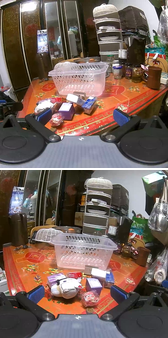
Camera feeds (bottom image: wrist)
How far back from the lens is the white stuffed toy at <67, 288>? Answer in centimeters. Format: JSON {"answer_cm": 24.9}
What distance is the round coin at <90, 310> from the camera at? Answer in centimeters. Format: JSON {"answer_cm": 24.6}
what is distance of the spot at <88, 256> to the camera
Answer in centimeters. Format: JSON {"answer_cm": 42.3}
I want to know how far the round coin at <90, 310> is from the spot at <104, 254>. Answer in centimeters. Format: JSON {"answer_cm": 23.9}
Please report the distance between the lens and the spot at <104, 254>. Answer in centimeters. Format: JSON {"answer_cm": 42.0}
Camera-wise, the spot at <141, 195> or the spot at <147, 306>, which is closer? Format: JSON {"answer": "spot at <147, 306>"}
